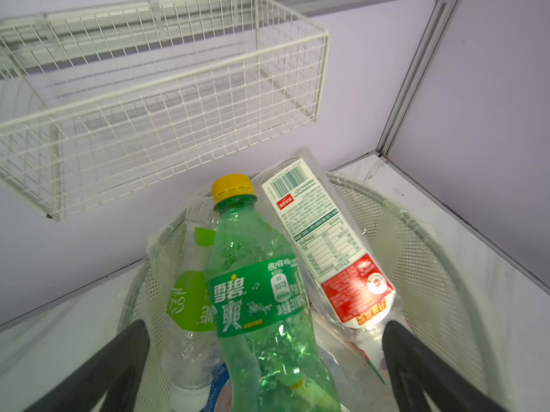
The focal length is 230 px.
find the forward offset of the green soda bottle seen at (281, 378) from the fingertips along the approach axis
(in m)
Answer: Close to 0.010m.
